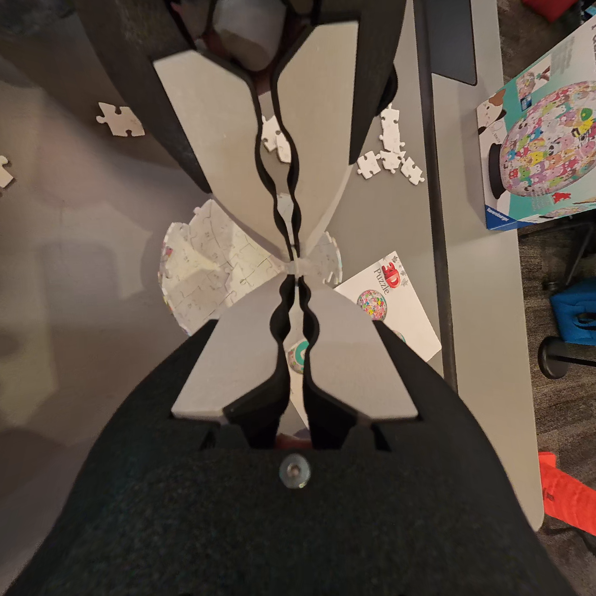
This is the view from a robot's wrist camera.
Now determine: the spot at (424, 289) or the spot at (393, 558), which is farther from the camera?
the spot at (424, 289)
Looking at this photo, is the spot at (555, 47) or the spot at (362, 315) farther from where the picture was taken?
the spot at (555, 47)
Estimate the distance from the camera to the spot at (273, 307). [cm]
10.0 cm
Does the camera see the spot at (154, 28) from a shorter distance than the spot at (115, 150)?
yes
